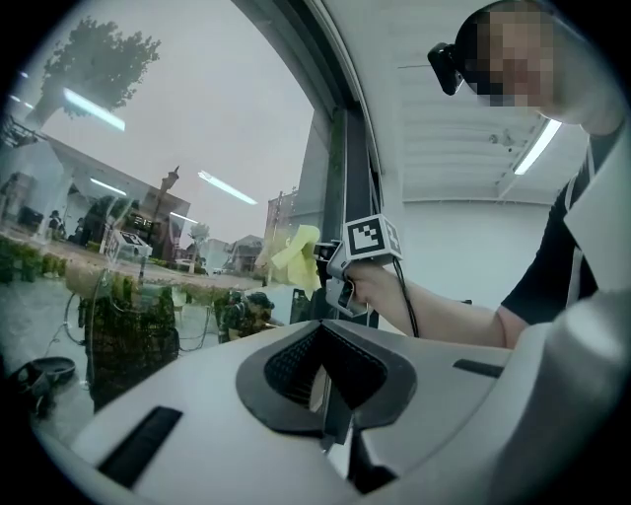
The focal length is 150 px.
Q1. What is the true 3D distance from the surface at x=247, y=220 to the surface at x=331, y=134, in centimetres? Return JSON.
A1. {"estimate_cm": 87.3}

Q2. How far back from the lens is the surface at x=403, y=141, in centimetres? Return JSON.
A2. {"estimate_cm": 137.3}

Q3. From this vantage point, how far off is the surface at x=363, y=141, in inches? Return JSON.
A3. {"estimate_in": 30.4}

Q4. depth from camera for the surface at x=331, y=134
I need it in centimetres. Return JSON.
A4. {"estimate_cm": 87.0}

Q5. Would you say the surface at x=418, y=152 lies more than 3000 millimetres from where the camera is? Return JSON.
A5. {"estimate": false}

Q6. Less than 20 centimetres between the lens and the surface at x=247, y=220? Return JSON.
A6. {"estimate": false}

